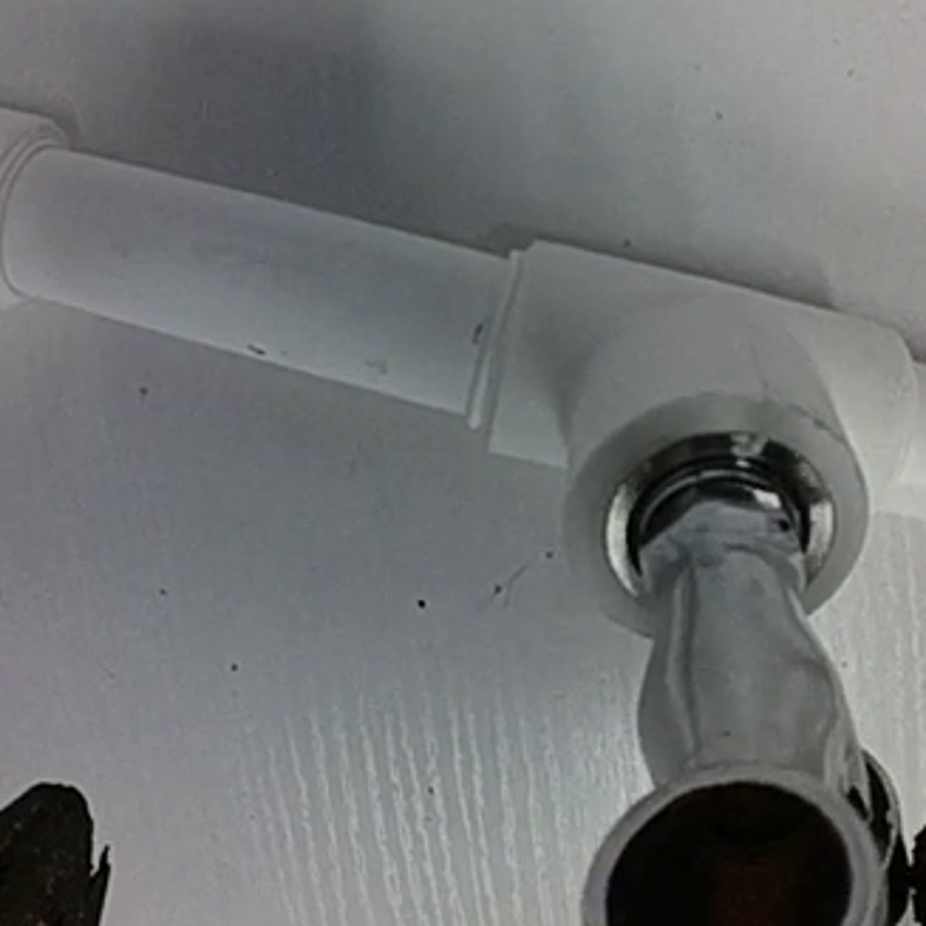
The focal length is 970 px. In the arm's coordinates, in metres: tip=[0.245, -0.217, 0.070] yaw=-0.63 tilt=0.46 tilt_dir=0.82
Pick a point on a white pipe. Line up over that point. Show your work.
White pipe: at (259, 276)
Spot straight below the gripper: (494, 651)
Offset right in the picture: about -0.036 m
Offset up in the picture: about 0.065 m
Picture right, in the arm's axes = (cos(yaw), sin(yaw)) = (cos(-0.63), sin(-0.63)) = (0.808, -0.589)
Picture up, in the arm's axes = (-sin(yaw), cos(yaw)) = (0.589, 0.808)
Move = offset right * picture right + offset up * picture up = -0.036 * (0.808, -0.589) + 0.065 * (0.589, 0.808) = (0.009, 0.074) m
New position = tip + move = (0.245, -0.217) + (0.009, 0.074) = (0.254, -0.143) m
Length of the move = sqrt(0.009^2 + 0.074^2) = 0.075 m
Lined up before moving (within 0.02 m)? 0.075 >= 0.02, so no
